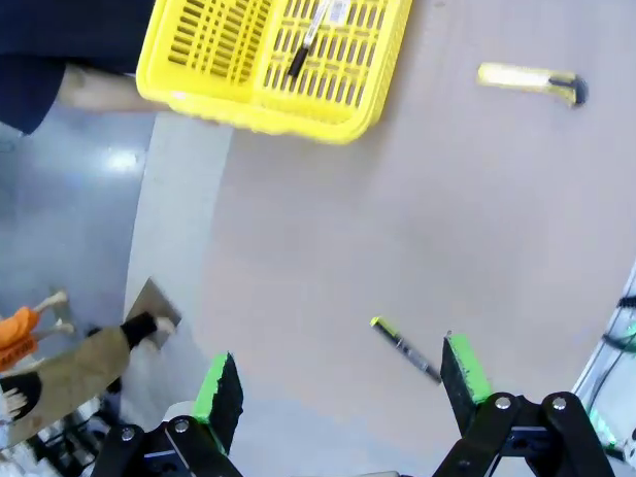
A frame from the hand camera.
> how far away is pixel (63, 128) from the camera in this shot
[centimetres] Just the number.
199.7
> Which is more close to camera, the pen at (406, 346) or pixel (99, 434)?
pen at (406, 346)
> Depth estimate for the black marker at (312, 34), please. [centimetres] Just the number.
46.3
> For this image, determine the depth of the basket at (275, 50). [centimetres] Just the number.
48.7
